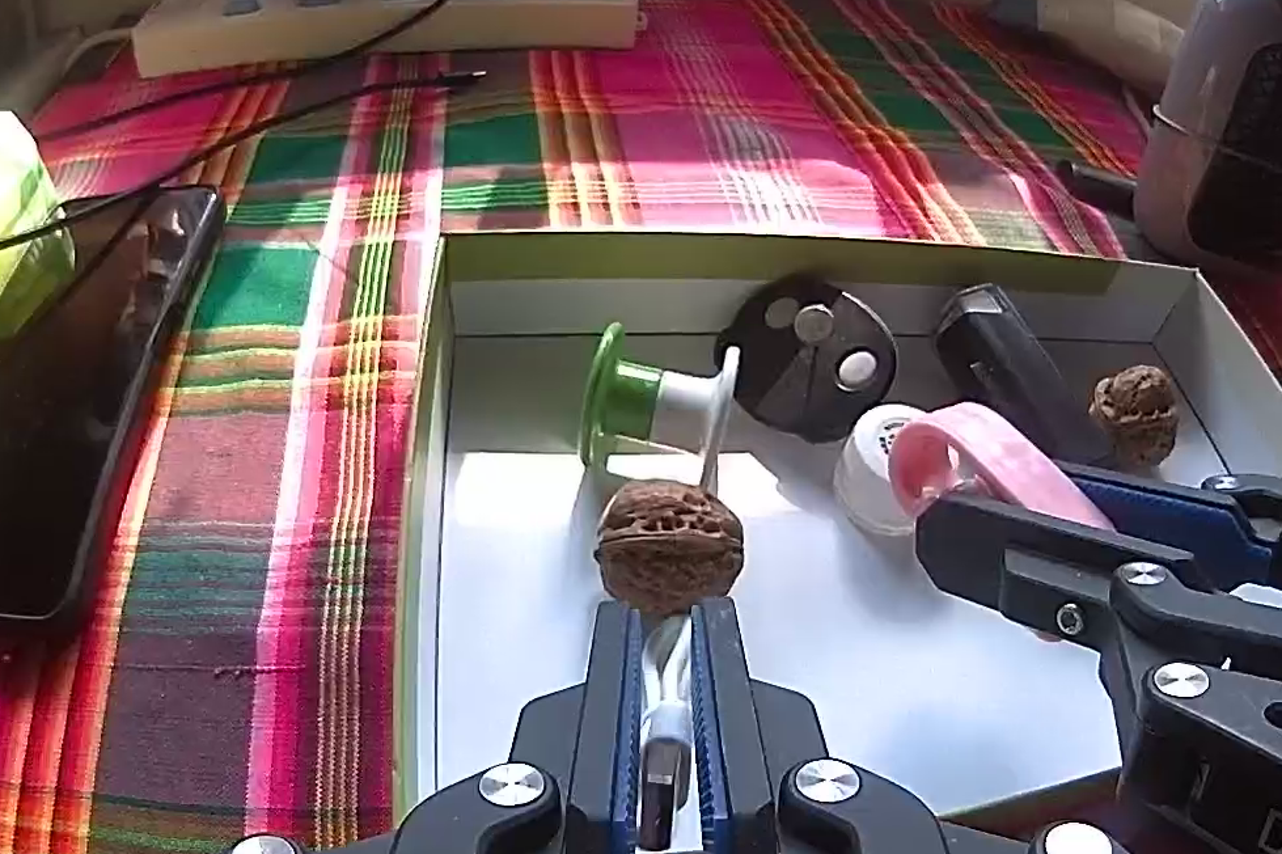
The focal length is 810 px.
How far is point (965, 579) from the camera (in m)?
0.134
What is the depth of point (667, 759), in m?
0.093
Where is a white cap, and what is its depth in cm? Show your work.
Pixel: (860, 469)
Edge pixels: (872, 532), (881, 405)
Apparent size = √((881 - 872)² + (532 - 405)²) = 127 px
Real size ≈ 3.0 cm
Depth = focal length × real size / apparent size = 810 × 3.0 / 127 = 19.1 cm
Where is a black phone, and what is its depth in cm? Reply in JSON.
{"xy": [9, 499], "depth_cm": 15.2}
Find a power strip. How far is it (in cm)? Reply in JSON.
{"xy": [555, 3], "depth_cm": 33.0}
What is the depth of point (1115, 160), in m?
0.353
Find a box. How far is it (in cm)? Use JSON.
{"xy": [963, 706], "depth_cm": 15.8}
